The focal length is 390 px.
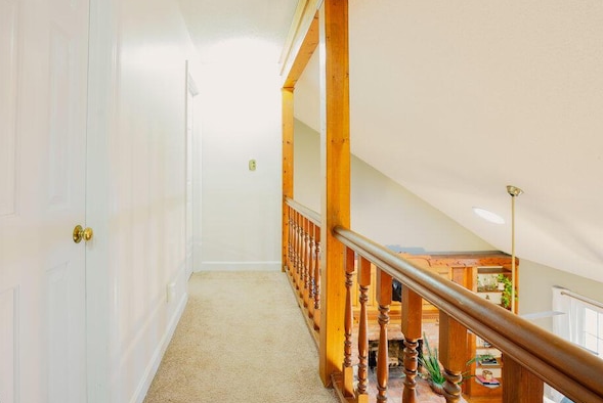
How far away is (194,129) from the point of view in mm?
4433

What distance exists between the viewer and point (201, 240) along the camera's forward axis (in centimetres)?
469

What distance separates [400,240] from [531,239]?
2.41 m

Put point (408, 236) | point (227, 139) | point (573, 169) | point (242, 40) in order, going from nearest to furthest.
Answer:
point (573, 169) < point (242, 40) < point (227, 139) < point (408, 236)

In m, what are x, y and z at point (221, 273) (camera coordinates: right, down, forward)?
(-0.95, 0.85, 4.60)

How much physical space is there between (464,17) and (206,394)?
7.69 feet

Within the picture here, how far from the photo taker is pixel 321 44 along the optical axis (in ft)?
6.90

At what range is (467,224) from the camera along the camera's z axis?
6.11 metres

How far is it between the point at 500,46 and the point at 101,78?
6.28 ft

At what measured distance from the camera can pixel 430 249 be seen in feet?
23.0

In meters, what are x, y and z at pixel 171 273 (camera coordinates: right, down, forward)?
(-0.93, 0.52, 2.76)

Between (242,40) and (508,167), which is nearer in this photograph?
(508,167)

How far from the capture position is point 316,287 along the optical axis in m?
2.81

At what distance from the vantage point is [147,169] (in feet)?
6.76

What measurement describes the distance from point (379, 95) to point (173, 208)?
6.45 feet

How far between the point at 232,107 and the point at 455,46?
9.71 feet

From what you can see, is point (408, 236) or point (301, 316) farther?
point (408, 236)

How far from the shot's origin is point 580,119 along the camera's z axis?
2159mm

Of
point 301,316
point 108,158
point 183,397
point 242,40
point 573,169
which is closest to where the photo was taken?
point 108,158

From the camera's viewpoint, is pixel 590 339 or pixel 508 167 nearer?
pixel 508 167

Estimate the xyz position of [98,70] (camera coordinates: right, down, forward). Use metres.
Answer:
(-0.75, -0.49, 1.42)

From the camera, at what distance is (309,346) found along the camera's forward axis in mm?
2604

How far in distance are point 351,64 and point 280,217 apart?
2.12 meters
